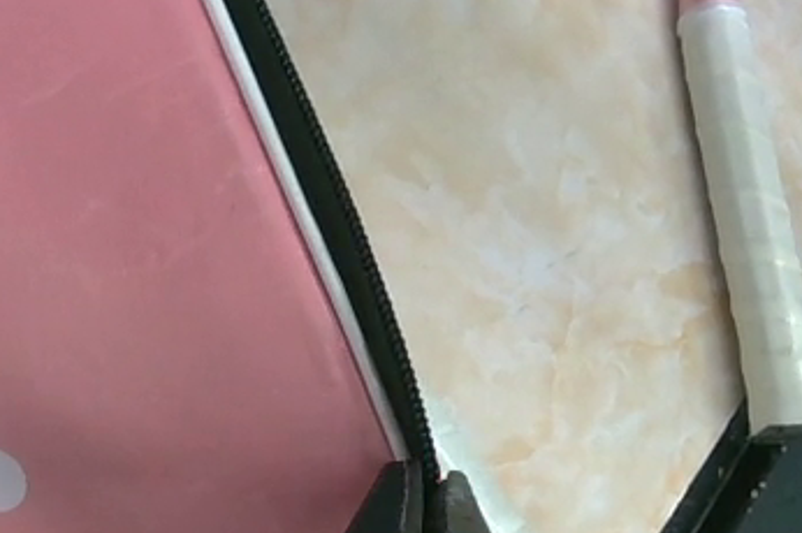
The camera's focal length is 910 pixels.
Determine the physical width of the white shaft seen at (789, 388). Give it in mm. Roughly is fine. Leave out the unit. 24
Check the length of the white shaft seen at (789, 388). Give it in mm. Roughly is fine. Leave out the unit. 161
